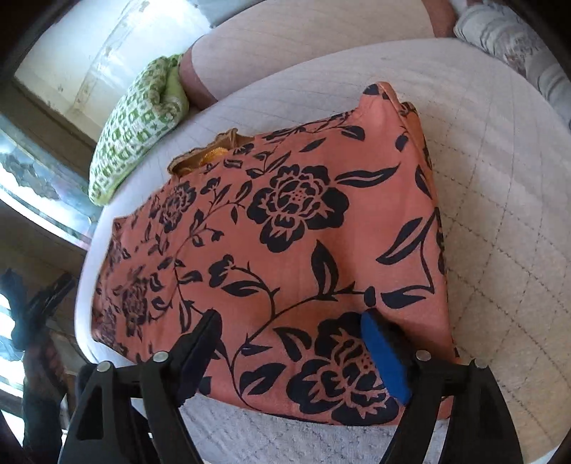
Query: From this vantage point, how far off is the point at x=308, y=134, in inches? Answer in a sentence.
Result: Along the camera's viewing axis, the point at x=308, y=134 is 7 inches out.
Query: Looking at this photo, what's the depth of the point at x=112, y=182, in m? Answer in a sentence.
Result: The point at x=112, y=182 has a depth from the camera of 0.53 metres.
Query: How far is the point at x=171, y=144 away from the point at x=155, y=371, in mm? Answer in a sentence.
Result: The vector from the point at x=171, y=144 to the point at x=155, y=371 has a length of 530 millimetres.
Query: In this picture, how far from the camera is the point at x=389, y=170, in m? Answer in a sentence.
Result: The point at x=389, y=170 lies at roughly 0.12 metres from the camera.
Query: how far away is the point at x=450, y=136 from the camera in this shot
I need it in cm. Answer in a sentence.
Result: From the viewpoint of this photo, the point at x=450, y=136 is 14 centimetres away.
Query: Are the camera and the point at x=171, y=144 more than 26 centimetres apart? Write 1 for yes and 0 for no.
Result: 1
